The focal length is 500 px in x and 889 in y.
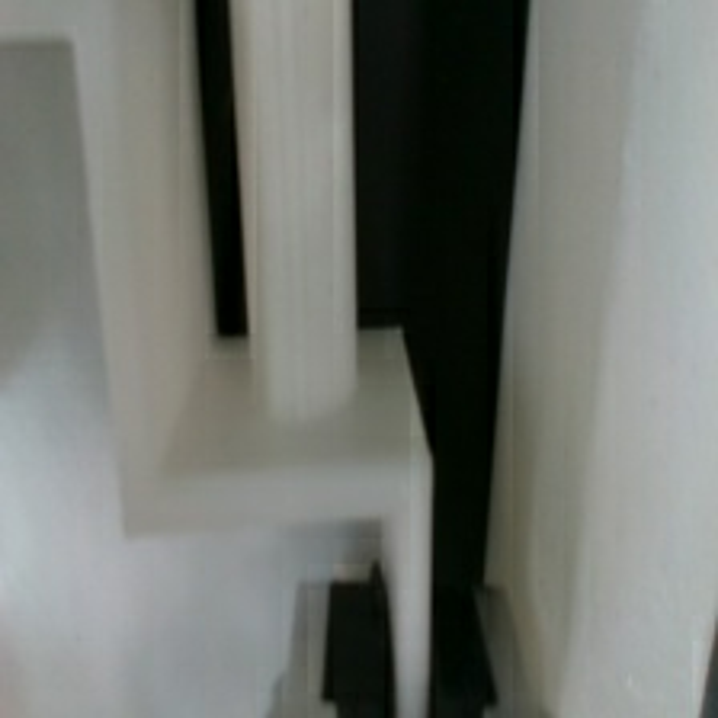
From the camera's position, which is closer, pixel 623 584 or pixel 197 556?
pixel 623 584

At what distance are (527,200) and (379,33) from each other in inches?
1.09

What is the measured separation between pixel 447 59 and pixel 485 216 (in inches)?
0.62

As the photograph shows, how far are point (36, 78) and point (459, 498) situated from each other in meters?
0.079

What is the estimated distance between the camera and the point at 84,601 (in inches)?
3.53

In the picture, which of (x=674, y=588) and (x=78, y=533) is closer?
(x=674, y=588)

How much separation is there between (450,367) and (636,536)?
0.110 feet

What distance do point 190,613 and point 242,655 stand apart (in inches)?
0.41

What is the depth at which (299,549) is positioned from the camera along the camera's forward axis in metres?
0.090

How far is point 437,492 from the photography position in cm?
9.4

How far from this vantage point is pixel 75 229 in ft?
0.260

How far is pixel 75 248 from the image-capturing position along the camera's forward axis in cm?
8.0

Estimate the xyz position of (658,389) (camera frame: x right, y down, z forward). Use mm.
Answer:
(35, 2, 61)

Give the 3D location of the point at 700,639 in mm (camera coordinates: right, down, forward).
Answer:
(44, 21, 67)

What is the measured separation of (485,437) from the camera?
93 millimetres

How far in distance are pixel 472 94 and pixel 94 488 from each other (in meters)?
0.073

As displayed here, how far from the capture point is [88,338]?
82mm

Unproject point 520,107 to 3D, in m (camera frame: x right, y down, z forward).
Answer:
(0.025, -0.022, 0.082)

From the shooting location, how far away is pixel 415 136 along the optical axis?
0.268ft

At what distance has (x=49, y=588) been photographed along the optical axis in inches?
3.48
